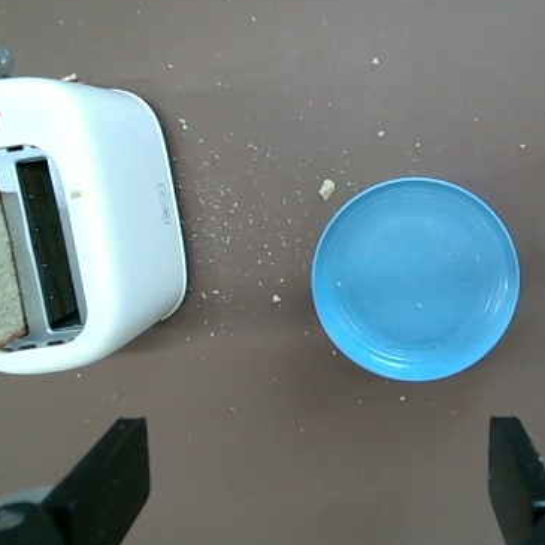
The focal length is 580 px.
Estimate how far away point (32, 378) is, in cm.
60.3
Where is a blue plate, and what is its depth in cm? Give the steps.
Pixel: (417, 260)
Edge pixels: (312, 279), (518, 279)
Span in the image = 518 - 312 = 206 px
Actual span ≈ 19.7 cm
Distance from the camera = focal length · actual span / span in the image = 580 · 19.7 / 206 = 55.5 cm
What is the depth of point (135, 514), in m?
0.143
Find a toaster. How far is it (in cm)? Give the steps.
Pixel: (72, 153)
Edge pixels: (27, 77), (85, 363)
Span in the image = √((85 - 27)² + (363 - 77)²) = 292 px
Actual span ≈ 21.2 cm
Distance from the camera = focal length · actual span / span in the image = 580 · 21.2 / 292 = 42.1 cm
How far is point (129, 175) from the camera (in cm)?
47.2
